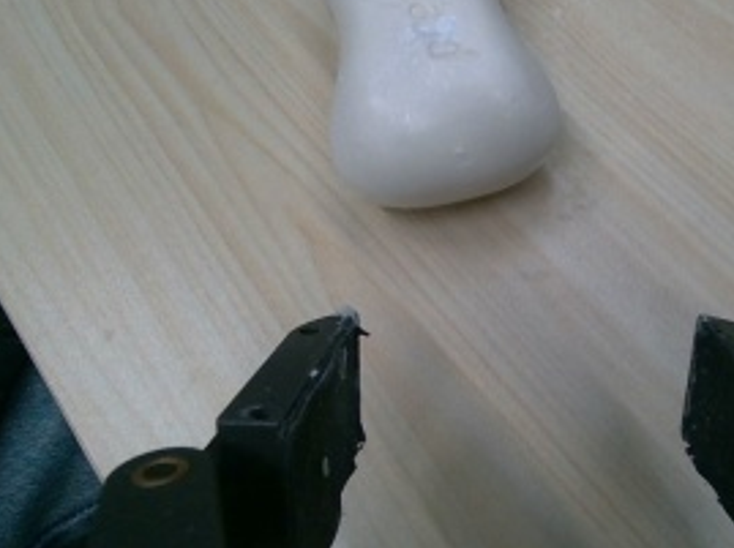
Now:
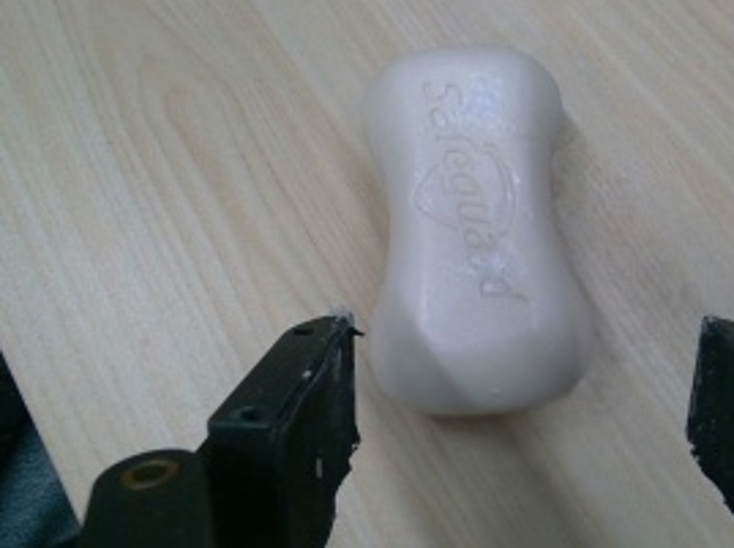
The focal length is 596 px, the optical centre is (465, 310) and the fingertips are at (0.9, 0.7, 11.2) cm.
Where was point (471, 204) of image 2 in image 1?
out of view
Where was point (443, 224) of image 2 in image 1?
[386, 4]
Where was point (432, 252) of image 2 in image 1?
[378, 29]
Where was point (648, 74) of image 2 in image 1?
out of view
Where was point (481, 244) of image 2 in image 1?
[426, 14]
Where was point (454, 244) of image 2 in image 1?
[399, 18]
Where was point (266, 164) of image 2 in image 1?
[219, 40]
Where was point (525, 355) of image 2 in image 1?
[481, 104]
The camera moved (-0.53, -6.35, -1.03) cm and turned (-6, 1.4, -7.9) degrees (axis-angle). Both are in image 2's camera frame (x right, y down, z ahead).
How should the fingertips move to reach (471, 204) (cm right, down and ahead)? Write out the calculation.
Same point in image 1: out of view, so can't triangulate
Depth by eye ≈ 13.3 cm
Right of the camera = (x − centre x) × depth ÷ focal length = (471 − 465) × 13.3 ÷ 596 = 0.1 cm
Down from the camera = (y − centre y) × depth ÷ focal length = (204 − 310) × 13.3 ÷ 596 = -2.4 cm
From the fingertips = (right, down, depth) − fingertips = (0.1, -2.4, 13.3) − (0.9, 0.7, 11.2) = (-0.8, -3.1, 2.1) cm
Is that point where the fingertips would close? no
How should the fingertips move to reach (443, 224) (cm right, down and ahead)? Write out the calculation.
Same point in image 1: (386, 4)
Lens distortion: small
With the camera's turn undone = (386, 4) rotated by (6, -1.4, 7.9) degrees = (416, -90)
Disparity in y = -90 − 224 = -314 px
Pixels from centre = -90 − 310 = -400 px
Depth = (focal length × move down − pixels from centre × move ahead) ÷ disparity = (596 × (-6.35) − (-400) × (-1.03)) ÷ (-314) = (-3784.6 − 412) ÷ (-314) = -4196.6 ÷ (-314) = 13.4 cm
Right of the camera = (x − centre x) × depth ÷ focal length = (443 − 465) × 13.4 ÷ 596 = -0.5 cm
Down from the camera = (y − centre y) × depth ÷ focal length = (224 − 310) × 13.4 ÷ 596 = -1.9 cm
From the fingertips = (right, down, depth) − fingertips = (-0.5, -1.9, 13.4) − (0.9, 0.7, 11.2) = (-1.4, -2.6, 2.2) cm
Is that point where the fingertips would close? no
